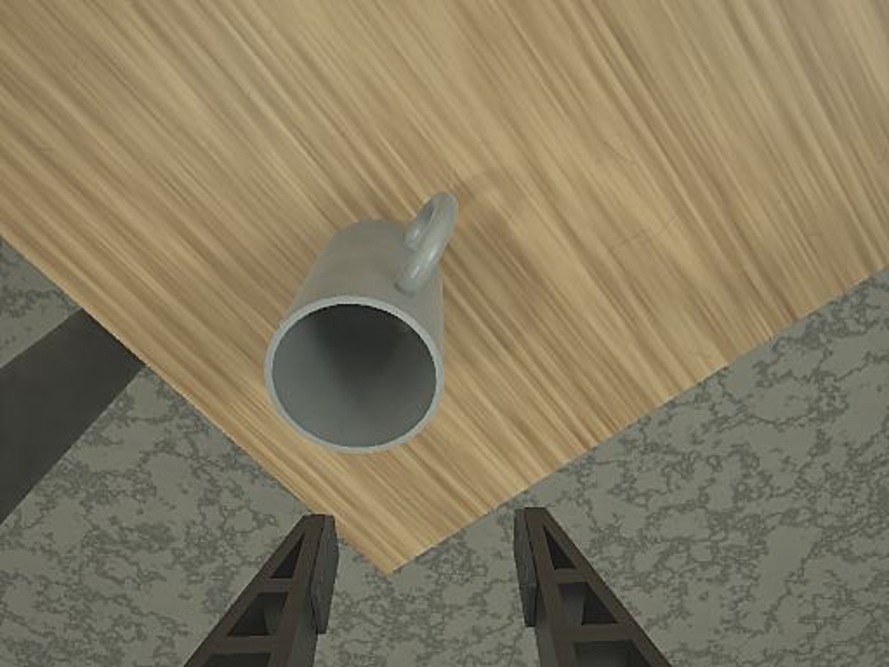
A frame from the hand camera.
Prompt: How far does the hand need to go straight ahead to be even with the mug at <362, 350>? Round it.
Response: 19 centimetres

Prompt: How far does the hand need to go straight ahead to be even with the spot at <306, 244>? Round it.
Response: 21 centimetres

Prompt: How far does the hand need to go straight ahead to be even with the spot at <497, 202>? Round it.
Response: 21 centimetres

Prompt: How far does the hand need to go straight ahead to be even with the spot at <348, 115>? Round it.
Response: 22 centimetres

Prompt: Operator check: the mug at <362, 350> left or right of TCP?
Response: Left

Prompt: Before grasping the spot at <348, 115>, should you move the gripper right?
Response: No

